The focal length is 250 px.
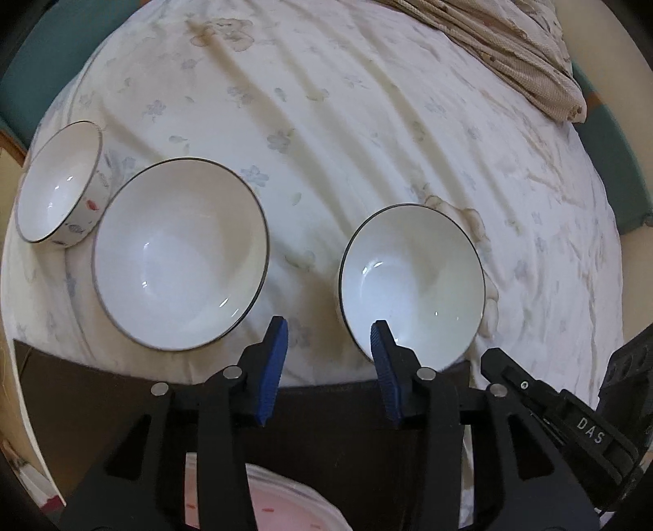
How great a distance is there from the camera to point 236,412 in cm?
6.1

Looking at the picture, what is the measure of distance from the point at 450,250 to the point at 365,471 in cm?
19.7

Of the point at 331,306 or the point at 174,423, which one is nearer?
the point at 174,423

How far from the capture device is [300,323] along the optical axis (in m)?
0.18

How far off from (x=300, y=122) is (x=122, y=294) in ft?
0.65

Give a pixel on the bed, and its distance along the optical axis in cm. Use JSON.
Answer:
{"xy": [367, 123], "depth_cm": 22.2}

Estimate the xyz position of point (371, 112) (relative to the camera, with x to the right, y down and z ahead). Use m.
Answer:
(0.045, -0.156, 0.226)

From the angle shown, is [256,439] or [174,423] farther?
[256,439]

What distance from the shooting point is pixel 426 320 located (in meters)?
0.17

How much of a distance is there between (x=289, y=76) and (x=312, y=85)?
0.089 ft

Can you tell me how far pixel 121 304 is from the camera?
0.348 feet

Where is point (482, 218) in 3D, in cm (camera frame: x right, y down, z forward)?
(16.0, -4.5, 22.3)

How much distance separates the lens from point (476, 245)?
21.6cm

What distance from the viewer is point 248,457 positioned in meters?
0.14

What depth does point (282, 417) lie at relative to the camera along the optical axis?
157 millimetres

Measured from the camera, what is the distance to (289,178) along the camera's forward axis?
0.20 m

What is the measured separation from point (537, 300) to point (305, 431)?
29.0cm

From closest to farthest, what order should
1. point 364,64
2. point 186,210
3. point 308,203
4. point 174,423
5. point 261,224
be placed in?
point 174,423 < point 261,224 < point 186,210 < point 308,203 < point 364,64
